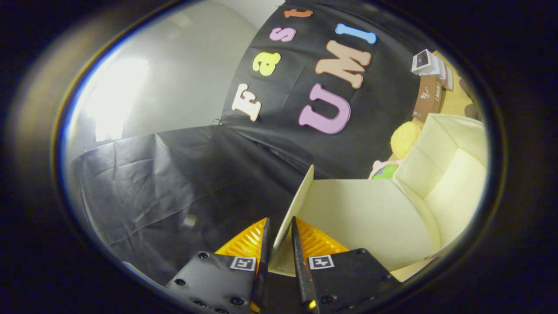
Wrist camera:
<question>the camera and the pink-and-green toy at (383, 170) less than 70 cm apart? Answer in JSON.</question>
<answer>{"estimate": true}</answer>
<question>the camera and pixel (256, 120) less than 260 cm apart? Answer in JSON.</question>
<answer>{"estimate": true}</answer>
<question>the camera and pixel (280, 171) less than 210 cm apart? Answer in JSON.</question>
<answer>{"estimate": true}</answer>
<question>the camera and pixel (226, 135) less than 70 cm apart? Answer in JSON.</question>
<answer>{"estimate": false}</answer>
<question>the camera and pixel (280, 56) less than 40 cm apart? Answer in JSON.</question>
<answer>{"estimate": false}</answer>
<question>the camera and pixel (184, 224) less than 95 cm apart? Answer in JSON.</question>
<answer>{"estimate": true}</answer>
